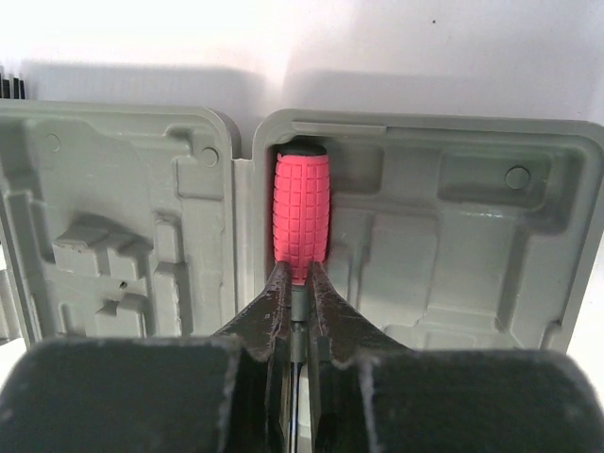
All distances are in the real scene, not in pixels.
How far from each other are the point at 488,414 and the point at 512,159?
4.49 inches

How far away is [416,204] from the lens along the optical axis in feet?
0.441

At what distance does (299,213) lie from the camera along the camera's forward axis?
13.0cm

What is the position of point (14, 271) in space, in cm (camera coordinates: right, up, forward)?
(-13.3, -2.1, 16.7)

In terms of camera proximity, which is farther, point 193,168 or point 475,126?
point 193,168

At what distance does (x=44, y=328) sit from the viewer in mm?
183

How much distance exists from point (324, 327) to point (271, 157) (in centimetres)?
7.1

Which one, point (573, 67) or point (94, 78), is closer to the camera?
point (573, 67)

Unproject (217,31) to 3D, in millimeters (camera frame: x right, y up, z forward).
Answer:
(-32, 71, 133)

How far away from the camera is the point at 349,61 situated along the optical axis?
0.423ft

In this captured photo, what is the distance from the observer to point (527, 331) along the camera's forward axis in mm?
136

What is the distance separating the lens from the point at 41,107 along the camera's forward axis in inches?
5.87

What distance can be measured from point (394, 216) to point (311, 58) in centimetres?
6.4

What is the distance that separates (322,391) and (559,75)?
12.7 cm

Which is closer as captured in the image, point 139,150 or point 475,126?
point 475,126

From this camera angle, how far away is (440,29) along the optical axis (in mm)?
121

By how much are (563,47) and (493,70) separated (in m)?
0.021

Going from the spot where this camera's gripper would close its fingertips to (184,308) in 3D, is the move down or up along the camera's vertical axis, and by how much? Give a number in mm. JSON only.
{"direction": "down", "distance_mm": 20}

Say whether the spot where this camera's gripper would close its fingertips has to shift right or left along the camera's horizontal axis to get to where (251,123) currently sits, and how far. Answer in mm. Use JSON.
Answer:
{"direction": "left", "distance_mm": 19}

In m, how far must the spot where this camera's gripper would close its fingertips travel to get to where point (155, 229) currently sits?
0.065

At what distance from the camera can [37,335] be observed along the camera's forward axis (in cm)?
18.1

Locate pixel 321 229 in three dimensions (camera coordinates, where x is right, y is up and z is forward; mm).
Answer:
(6, -1, 133)

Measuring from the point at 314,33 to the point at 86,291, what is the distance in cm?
15.6

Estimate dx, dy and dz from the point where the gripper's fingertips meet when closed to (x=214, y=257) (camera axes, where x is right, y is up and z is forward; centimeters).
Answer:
(-3.7, 0.4, 0.9)

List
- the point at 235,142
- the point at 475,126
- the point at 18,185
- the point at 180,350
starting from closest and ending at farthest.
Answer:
the point at 180,350 < the point at 475,126 < the point at 235,142 < the point at 18,185

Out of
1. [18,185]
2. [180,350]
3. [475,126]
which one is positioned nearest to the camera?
[180,350]

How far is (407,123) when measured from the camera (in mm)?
119
